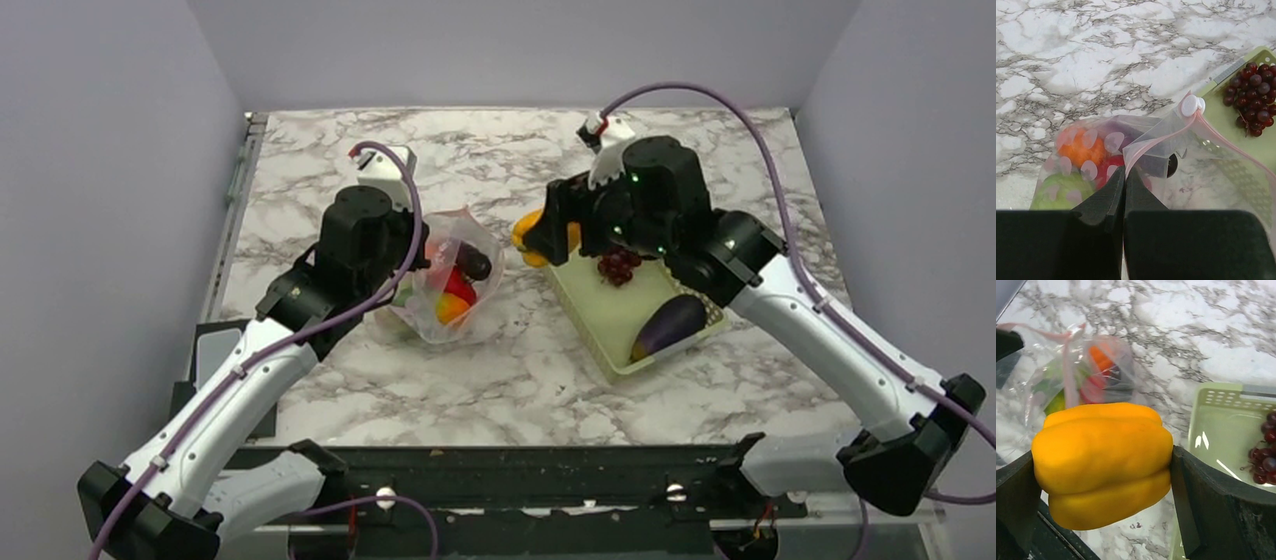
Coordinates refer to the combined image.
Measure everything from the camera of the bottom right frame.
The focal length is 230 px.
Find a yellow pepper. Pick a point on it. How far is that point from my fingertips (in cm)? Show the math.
Where the fingertips would meet: at (1111, 451), depth ≈ 14.9 cm
Yellow pepper: at (1103, 461), depth ≈ 11.4 cm
Forward = object depth - fingertip depth = 11.4 - 14.9 = -3.5 cm
Right of the fingertips ≈ -0.2 cm
Down from the fingertips ≈ 0.0 cm
Total distance = sqrt(forward^2 + right^2 + down^2) = sqrt((-3.5)^2 + (-0.2)^2 + 0.0^2) = 3.5 cm
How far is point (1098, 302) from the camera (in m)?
0.522
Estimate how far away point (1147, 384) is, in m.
0.452
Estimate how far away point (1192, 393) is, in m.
0.425
